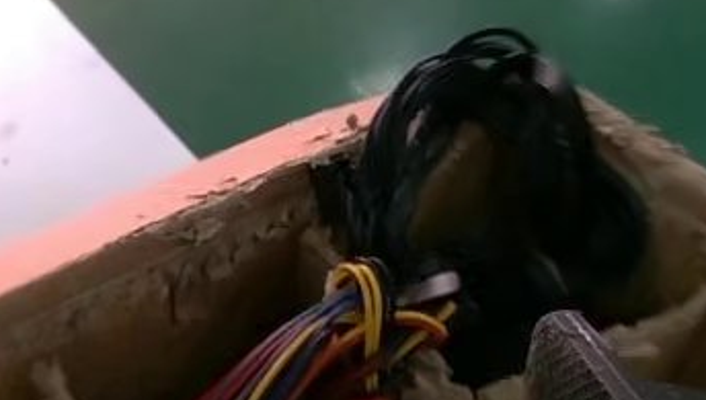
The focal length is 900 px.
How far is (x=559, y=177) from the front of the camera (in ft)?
0.987

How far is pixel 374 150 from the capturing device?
27.7 centimetres

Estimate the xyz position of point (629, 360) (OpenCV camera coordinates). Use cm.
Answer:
(7.6, 4.6, 26.6)

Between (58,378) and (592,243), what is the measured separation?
17.3cm

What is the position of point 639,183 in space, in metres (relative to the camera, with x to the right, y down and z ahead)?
(0.087, -0.004, 0.303)

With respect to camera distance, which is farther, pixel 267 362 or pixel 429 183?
pixel 429 183

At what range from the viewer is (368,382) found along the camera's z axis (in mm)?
254

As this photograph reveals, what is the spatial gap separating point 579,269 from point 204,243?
0.404 ft

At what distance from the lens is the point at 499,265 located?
0.311 meters

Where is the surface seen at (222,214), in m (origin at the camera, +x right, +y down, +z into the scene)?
(-0.040, 0.004, 0.272)

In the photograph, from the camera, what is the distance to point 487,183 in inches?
12.78

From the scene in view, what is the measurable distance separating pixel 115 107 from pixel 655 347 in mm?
520

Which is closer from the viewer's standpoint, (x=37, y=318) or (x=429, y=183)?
(x=37, y=318)

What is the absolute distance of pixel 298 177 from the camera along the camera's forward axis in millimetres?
284

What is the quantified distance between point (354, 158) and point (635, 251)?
0.093 metres

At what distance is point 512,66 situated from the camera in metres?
0.303

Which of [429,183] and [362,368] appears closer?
[362,368]

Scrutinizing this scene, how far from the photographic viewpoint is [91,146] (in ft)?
2.177

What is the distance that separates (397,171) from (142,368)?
0.099m

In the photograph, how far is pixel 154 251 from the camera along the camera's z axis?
261 millimetres

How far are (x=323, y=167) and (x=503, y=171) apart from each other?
0.237ft
